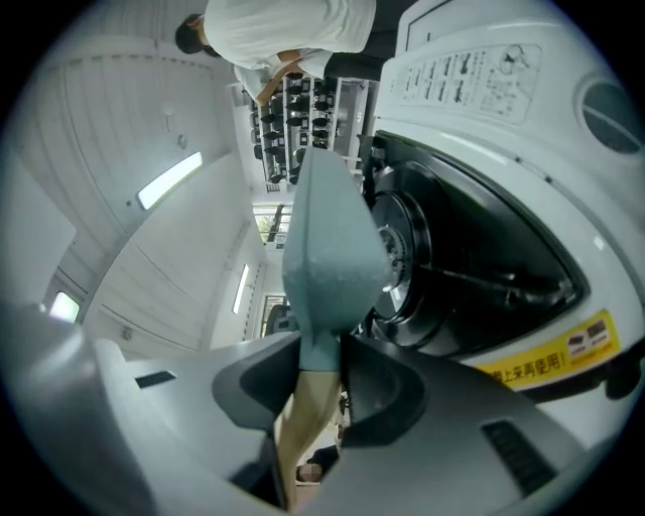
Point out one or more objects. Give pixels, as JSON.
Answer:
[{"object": "handle", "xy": [302, 422]}, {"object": "stove", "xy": [485, 203]}, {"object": "pan", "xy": [328, 241]}]

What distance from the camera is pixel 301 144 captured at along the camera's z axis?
2445mm

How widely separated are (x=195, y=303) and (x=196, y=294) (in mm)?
148

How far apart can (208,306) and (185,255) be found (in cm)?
102.5

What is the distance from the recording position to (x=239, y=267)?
10.788 feet

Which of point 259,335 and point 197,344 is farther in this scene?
point 259,335

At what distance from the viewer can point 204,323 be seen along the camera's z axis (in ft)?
6.875

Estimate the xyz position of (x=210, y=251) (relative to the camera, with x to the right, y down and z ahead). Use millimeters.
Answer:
(-2110, -108, 2416)

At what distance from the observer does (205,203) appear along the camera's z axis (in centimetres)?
218.0

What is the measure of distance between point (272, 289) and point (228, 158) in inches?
145.49

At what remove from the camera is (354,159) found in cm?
248.0

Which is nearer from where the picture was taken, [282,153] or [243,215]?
[282,153]

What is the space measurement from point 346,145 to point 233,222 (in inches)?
126.92

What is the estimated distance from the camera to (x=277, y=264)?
5.022 meters

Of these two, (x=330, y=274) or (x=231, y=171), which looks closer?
(x=330, y=274)

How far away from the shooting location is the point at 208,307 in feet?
7.425

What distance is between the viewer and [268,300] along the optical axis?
4.267m

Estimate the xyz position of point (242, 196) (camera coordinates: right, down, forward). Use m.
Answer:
(-2.079, -1.559, 3.424)
